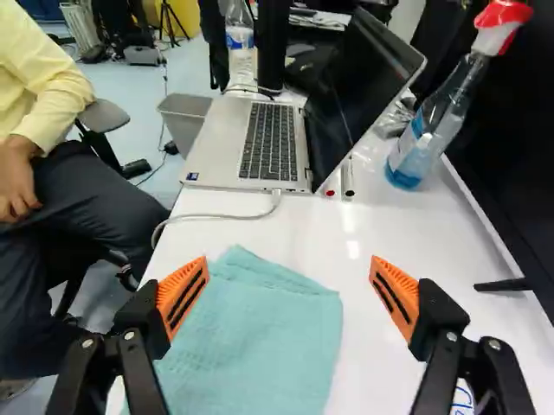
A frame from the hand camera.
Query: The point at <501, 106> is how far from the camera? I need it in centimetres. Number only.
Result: 30.2
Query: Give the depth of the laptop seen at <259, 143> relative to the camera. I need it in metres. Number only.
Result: 0.423
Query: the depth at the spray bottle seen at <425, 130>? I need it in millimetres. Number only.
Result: 326
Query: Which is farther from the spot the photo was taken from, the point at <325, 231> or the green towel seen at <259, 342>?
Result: point at <325, 231>
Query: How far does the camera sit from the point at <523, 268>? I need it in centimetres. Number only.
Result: 26.1
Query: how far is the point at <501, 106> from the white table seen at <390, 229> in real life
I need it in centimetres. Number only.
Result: 24.6
